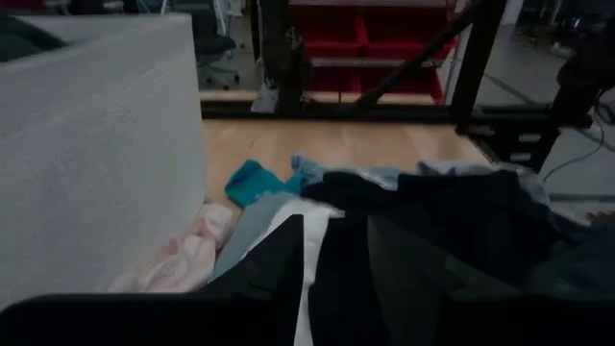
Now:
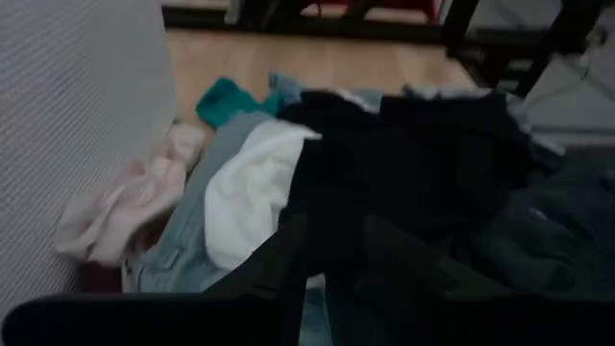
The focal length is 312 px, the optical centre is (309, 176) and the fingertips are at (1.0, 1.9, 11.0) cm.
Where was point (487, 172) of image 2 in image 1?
[507, 245]
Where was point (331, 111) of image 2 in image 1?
[351, 189]
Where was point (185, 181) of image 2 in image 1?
[215, 258]
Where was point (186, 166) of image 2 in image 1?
[216, 244]
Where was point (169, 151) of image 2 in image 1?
[200, 229]
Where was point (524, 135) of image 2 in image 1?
[542, 208]
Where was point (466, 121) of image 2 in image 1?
[481, 196]
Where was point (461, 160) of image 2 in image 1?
[480, 233]
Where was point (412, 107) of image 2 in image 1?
[428, 183]
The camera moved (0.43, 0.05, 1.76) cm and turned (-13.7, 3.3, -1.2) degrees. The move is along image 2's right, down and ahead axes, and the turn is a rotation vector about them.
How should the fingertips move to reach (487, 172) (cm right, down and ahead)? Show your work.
In image 1: (507, 245)
Lens distortion: small
With the camera's turn undone = (507, 245) rotated by (13.7, -3.3, 1.2) degrees = (478, 172)
Parallax in x = 478 - 487 = -9 px, too small to triangulate
Depth by eye ≈ 17.7 cm
Right of the camera = (x - centre x) · depth / focal length = (487 - 309) · 17.7 / 312 = 10.1 cm
Down from the camera = (y - centre y) · depth / focal length = (172 - 176) · 17.7 / 312 = -0.2 cm
From the fingertips = (right, down, depth) - fingertips = (10.1, -0.2, 17.7) - (1.0, 1.9, 11.0) = (9.1, -2.1, 6.7) cm
Between the fingers? no
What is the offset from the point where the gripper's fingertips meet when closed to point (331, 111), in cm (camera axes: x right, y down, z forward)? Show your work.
In image 1: (351, 189)
Lens distortion: small
With the camera's turn undone = (351, 189) rotated by (13.7, -3.3, 1.2) degrees = (334, 114)
Parallax in x = 334 - 331 = 3 px, too small to triangulate
Depth by eye ≈ 25.3 cm
Right of the camera = (x - centre x) · depth / focal length = (331 - 309) · 25.3 / 312 = 1.8 cm
Down from the camera = (y - centre y) · depth / focal length = (111 - 176) · 25.3 / 312 = -5.3 cm
From the fingertips = (right, down, depth) - fingertips = (1.8, -5.3, 25.3) - (1.0, 1.9, 11.0) = (0.8, -7.2, 14.3) cm
Between the fingers? no
